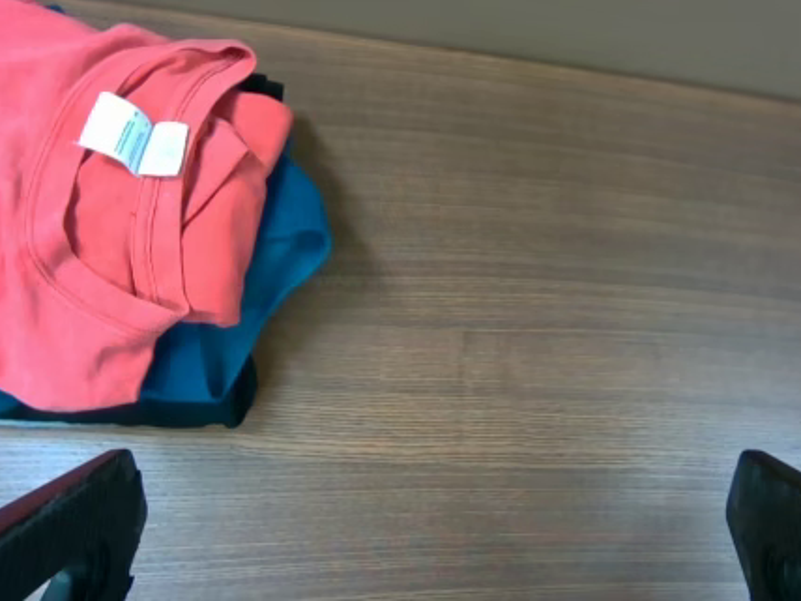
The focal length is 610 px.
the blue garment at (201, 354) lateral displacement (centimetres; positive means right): -13.9
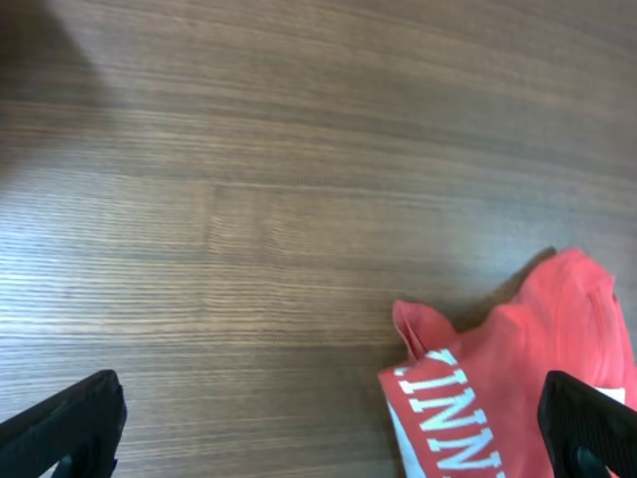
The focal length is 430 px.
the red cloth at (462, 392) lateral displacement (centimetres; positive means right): 8.1
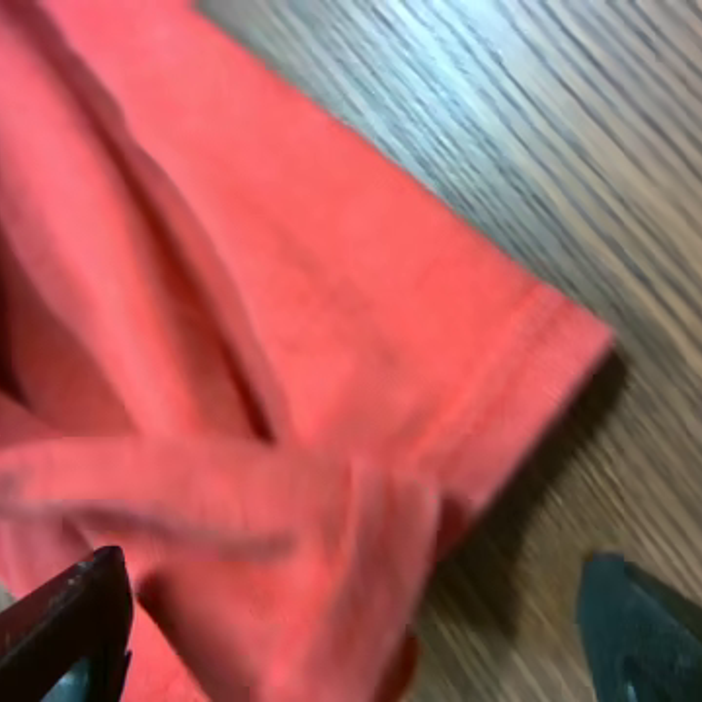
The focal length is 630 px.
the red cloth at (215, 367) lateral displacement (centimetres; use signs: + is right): -3.0
